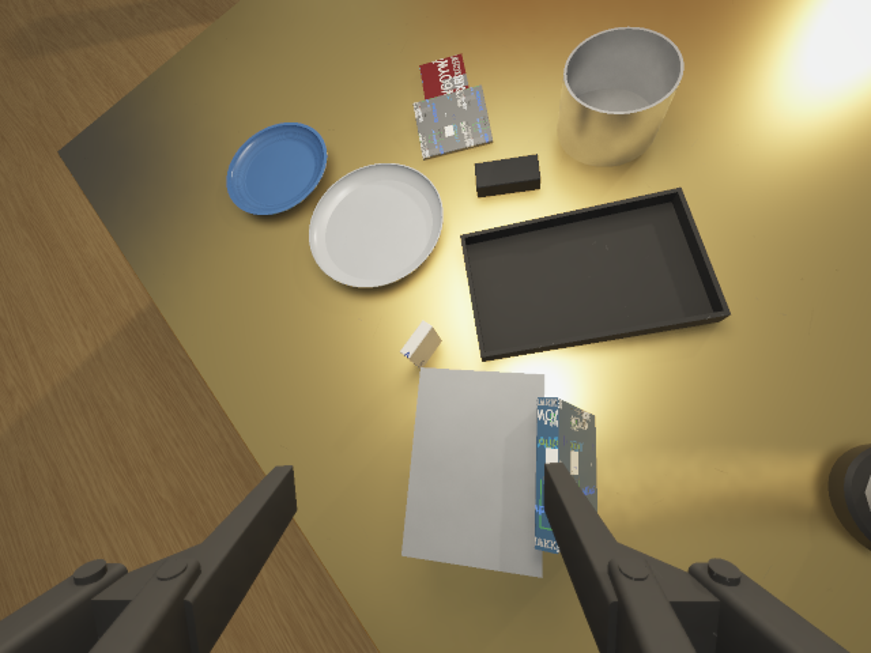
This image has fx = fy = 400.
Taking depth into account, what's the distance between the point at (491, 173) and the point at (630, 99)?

18.9 centimetres

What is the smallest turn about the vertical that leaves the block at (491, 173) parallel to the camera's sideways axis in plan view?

2 degrees

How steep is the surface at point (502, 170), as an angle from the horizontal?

0 degrees

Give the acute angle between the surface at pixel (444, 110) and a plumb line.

78 degrees

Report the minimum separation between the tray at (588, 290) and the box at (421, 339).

3.9 centimetres

